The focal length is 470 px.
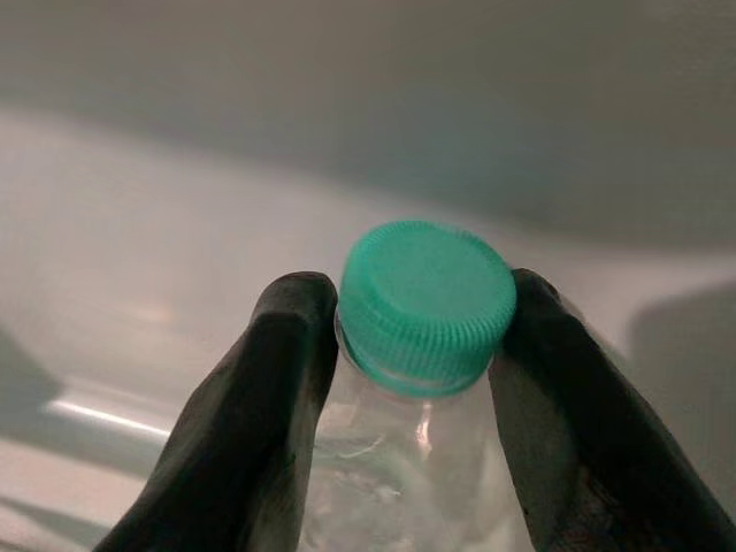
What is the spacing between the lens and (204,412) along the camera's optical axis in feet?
0.21

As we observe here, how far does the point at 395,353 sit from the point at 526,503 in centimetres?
3.2

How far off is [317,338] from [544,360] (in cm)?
3.5

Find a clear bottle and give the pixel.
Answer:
[397, 460]

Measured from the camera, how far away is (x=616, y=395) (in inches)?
2.54

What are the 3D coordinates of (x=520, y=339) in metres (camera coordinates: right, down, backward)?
(0.025, 0.011, -0.076)

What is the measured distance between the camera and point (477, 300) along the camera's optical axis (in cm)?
7.9

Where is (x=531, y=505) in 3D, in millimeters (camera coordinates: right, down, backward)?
(26, 37, -72)

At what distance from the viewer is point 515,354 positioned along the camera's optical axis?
0.254 ft

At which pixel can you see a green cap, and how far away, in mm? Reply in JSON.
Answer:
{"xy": [426, 305], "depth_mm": 77}

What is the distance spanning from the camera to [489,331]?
0.08 metres

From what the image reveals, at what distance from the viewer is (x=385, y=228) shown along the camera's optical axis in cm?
9.1

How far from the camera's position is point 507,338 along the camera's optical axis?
0.08 meters

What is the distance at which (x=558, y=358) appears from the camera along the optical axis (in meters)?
0.07

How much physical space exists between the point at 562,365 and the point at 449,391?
2.0 centimetres
